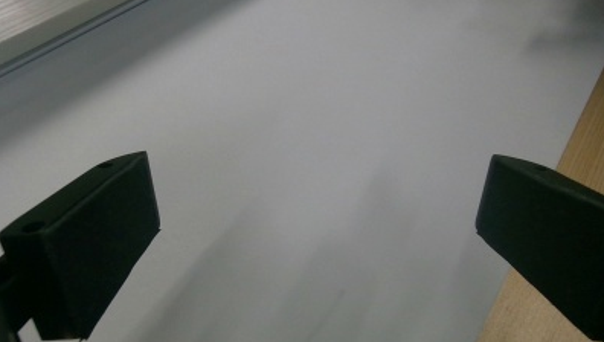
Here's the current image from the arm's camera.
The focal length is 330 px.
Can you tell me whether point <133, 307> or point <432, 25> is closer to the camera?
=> Point <133, 307>.
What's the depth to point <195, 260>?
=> 122 millimetres.
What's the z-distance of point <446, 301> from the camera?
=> 121 millimetres.
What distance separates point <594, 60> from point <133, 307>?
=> 274 millimetres.
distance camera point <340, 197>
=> 140 millimetres.
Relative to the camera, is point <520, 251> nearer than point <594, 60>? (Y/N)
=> Y.
